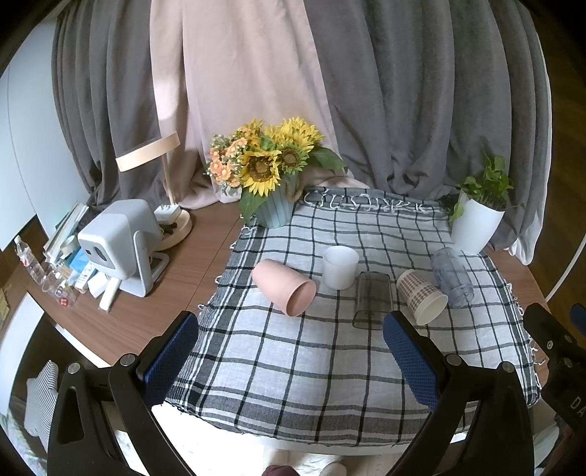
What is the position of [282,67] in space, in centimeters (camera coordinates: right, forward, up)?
(-2.0, 41.9, 44.3)

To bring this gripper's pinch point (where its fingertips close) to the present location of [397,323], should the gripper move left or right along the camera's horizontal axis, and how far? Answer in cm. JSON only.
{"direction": "right", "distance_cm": 4.9}

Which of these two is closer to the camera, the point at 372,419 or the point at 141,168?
the point at 372,419

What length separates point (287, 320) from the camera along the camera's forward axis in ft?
1.249

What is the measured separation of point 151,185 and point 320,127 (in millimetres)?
659

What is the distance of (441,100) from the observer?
13.90 inches

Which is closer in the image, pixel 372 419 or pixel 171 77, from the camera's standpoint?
pixel 372 419

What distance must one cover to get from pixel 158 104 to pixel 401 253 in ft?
2.594

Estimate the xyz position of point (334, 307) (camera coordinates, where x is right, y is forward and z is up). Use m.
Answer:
(0.080, 0.396, -0.107)

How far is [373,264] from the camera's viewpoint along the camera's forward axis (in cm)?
47.2

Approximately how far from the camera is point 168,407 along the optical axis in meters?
0.255

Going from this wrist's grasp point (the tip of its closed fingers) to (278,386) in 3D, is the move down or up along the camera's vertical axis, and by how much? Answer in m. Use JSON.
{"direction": "down", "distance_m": 0.170}

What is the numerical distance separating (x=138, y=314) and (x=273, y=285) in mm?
312

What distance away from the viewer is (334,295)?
417 mm

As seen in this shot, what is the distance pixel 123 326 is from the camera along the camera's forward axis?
1.204 feet

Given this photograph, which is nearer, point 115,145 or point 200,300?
point 200,300

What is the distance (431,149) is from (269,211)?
451 mm

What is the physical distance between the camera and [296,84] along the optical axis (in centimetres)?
44.4

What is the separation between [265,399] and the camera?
0.899 ft

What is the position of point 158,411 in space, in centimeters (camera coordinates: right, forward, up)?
(-21.6, 24.7, -26.5)

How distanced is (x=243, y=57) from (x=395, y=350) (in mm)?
638

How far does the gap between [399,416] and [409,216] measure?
538 mm

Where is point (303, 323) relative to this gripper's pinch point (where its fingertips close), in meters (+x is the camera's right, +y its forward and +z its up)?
(0.022, 0.244, -0.095)

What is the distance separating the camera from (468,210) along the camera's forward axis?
414 millimetres

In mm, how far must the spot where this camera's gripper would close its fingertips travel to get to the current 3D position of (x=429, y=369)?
87

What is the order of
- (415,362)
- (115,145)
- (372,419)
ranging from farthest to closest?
(115,145) → (372,419) → (415,362)

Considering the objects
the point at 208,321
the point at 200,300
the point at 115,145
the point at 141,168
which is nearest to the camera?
the point at 208,321
